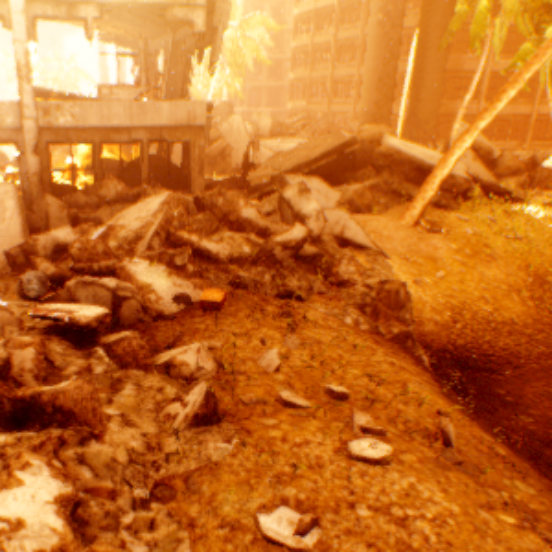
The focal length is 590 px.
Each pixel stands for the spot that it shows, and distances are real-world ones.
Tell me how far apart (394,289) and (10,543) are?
990 centimetres

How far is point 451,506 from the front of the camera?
602 cm

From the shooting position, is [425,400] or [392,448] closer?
[392,448]

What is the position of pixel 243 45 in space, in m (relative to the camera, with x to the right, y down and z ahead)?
(-2.99, -17.99, 51.30)

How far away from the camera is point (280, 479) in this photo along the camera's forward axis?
19.8 ft

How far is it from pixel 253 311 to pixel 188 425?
4.12 m

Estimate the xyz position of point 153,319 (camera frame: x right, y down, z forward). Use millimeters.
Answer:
(-2081, 765, 9778)

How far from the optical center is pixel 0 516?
14.5ft

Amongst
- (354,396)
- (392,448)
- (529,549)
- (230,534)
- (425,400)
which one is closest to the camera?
(230,534)

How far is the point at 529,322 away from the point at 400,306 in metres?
5.21

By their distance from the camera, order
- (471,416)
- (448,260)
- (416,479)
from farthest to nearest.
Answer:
(448,260)
(471,416)
(416,479)

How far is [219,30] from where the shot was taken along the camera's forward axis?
1817cm

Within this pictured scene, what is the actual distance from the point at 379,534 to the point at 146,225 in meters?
9.73

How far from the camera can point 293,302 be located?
38.2 ft

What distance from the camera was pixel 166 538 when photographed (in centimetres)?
517

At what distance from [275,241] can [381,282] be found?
8.24ft

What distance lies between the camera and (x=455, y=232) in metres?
18.1

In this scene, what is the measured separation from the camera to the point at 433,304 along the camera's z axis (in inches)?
587

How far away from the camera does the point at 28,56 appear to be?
15.8m

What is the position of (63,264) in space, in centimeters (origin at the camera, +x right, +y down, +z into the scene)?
(-470, -23, 1267)

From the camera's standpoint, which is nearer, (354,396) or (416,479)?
(416,479)

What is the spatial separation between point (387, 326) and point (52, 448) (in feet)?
26.0

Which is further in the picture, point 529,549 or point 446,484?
point 446,484
